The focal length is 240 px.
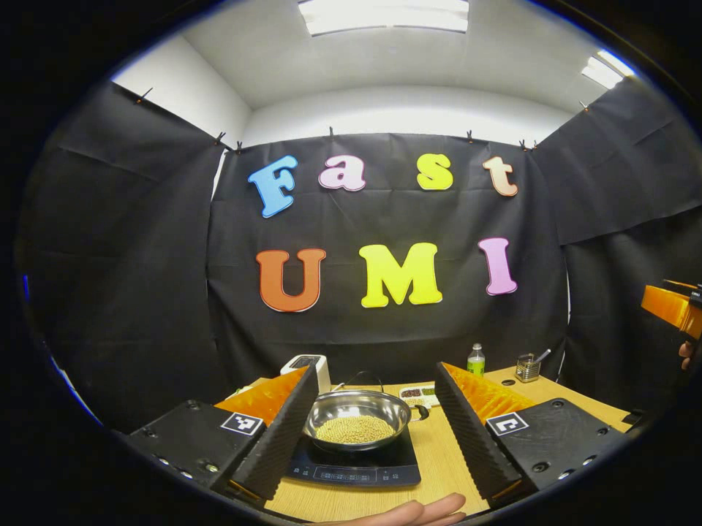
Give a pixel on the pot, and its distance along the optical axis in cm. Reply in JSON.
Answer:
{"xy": [357, 419], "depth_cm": 42.7}

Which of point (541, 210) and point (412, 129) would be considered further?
point (412, 129)

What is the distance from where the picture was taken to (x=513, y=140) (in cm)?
113.1

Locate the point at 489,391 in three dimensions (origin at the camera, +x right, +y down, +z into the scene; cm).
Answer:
(7.0, 7.8, 8.9)

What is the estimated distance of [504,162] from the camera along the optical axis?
1.004m

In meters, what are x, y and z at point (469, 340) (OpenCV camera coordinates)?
(0.502, 0.381, 0.862)

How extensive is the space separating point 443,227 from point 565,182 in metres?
0.761

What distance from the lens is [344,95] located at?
1.752 meters

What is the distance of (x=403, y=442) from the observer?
0.335m

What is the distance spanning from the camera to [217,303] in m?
0.931

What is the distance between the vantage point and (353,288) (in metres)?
0.965

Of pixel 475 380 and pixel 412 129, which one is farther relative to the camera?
pixel 412 129

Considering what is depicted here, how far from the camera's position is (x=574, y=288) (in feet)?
2.374

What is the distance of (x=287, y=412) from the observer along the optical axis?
0.284 feet

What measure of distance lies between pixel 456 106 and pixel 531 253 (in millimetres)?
1531

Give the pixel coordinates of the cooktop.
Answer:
(354, 467)

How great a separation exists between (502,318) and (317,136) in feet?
4.769

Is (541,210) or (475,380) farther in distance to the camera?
(541,210)

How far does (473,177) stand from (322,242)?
85.1 cm
